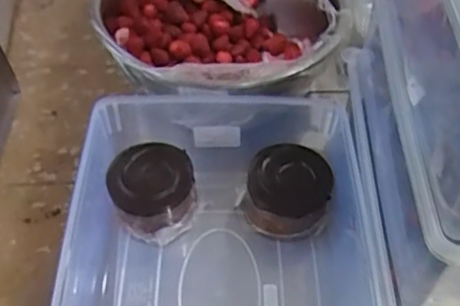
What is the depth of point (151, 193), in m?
0.639
